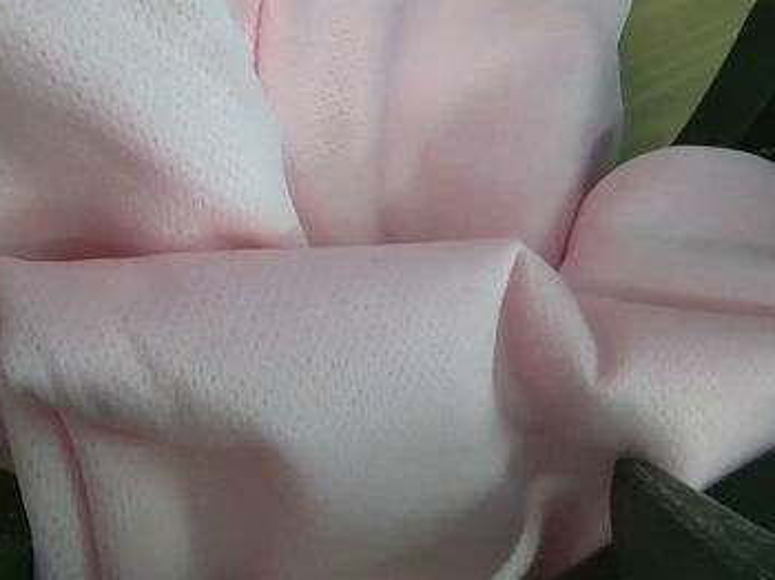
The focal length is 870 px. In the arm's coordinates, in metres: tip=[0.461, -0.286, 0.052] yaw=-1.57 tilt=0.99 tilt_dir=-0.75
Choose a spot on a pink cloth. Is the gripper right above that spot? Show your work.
Pink cloth: at (184, 156)
Where the gripper would land: (375, 478)
Error right in the picture ≈ -0.035 m
Error up in the picture ≈ 0.054 m
Picture right, in the arm's axes = (cos(yaw), sin(yaw)) = (cos(-1.57), sin(-1.57)) = (0.001, -1.000)
Picture up, in the arm's axes = (-sin(yaw), cos(yaw)) = (1.000, 0.001)
Move = error right · picture right + error up · picture up = -0.035 · (0.001, -1.000) + 0.054 · (1.000, 0.001) = (0.054, 0.035) m
New position = tip + move = (0.461, -0.286) + (0.054, 0.035) = (0.515, -0.251) m
Length of the move = √(0.054² + 0.035²) = 0.064 m
Lined up (within 0.02 m)? 0.064 ≥ 0.02, so no
